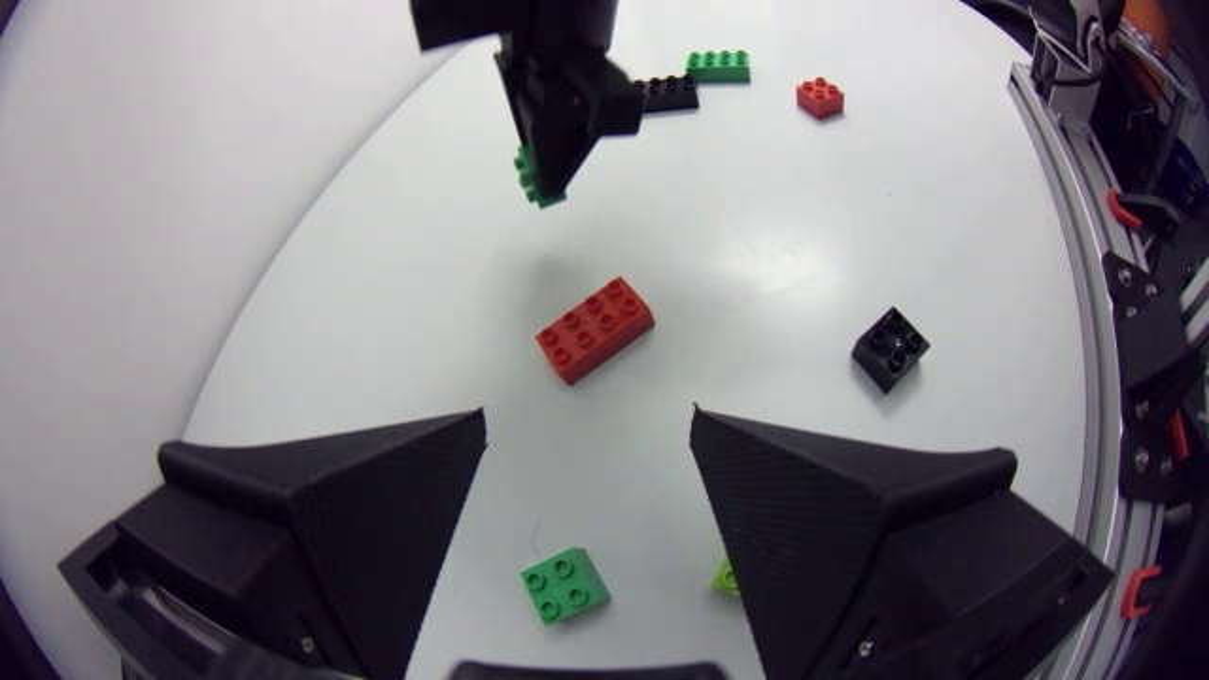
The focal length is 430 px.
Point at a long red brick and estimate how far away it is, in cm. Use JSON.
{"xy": [595, 329], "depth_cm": 24.3}
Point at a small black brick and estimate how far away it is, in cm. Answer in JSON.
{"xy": [888, 348], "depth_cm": 17.8}
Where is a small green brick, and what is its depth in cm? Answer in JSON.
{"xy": [565, 586], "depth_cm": 17.3}
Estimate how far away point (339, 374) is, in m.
0.328
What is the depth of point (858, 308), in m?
0.212
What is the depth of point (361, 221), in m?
0.451
